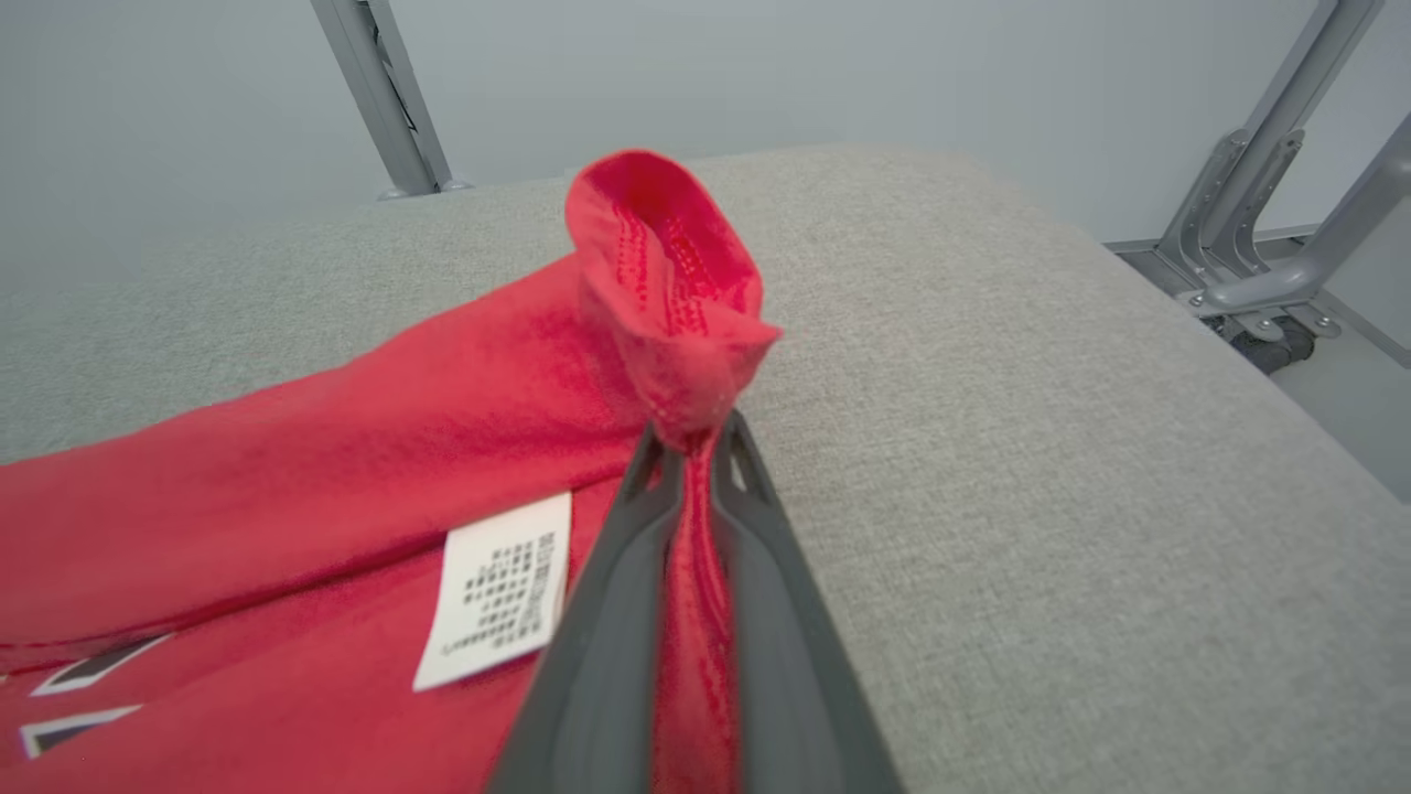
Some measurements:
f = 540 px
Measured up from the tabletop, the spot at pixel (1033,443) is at 0.0cm.
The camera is 13.6cm above the tabletop.
